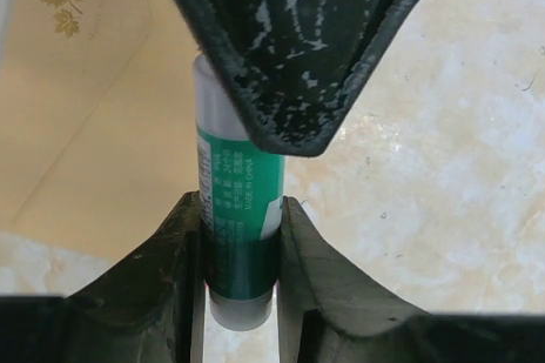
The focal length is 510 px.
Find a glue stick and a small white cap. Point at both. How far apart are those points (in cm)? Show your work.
Glue stick: at (241, 173), depth ≈ 10.4 cm
Small white cap: at (241, 315), depth ≈ 12.9 cm
Difference in the image plane ≈ 3.7 cm
Depth difference = 12.9 - 10.4 = 2.5 cm
Distance = sqrt(difference in the image plane^2 + depth difference^2) = sqrt(3.7^2 + 2.5^2) = 4.5 cm
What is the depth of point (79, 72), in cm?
22.1
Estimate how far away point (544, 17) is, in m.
0.223
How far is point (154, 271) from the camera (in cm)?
8.9
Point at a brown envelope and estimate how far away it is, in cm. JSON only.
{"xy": [88, 168], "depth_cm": 23.2}
